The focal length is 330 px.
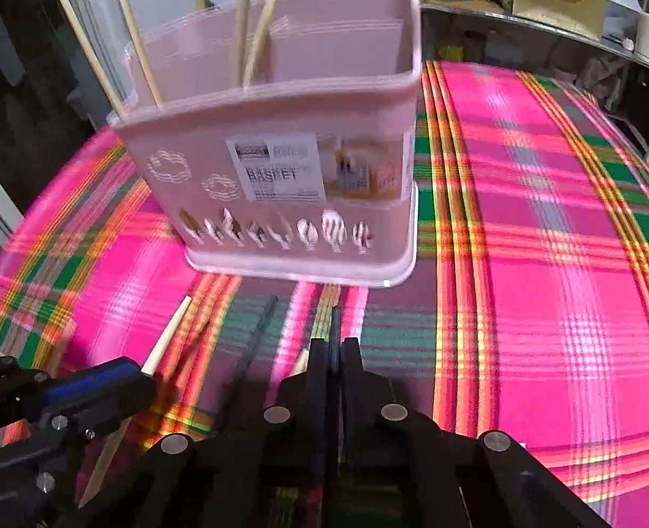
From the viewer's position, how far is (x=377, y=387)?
9.0cm

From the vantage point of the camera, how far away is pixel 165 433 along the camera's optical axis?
137mm

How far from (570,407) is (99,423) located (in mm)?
201

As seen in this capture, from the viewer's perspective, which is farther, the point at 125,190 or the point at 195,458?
the point at 125,190

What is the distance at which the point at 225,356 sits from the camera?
161 mm

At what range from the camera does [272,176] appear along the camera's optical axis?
0.135m

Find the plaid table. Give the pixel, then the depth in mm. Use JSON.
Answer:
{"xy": [573, 255], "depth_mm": 163}

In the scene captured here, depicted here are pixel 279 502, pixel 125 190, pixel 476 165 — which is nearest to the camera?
pixel 279 502

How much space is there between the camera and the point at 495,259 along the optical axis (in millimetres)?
172

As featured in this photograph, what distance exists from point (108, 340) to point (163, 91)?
156 mm

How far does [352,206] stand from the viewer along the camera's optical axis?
14.1cm

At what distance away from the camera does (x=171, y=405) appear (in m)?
0.146

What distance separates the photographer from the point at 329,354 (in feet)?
0.364

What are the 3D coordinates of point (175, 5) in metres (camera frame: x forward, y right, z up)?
(0.818, -0.539, 0.929)

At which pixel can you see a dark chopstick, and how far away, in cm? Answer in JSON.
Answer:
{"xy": [333, 325], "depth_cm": 15.9}

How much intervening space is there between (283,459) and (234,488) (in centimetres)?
1.5

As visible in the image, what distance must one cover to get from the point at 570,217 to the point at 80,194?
0.487 metres

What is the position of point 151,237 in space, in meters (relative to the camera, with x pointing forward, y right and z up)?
(0.230, -0.134, 0.020)

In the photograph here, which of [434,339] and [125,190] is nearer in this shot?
[434,339]
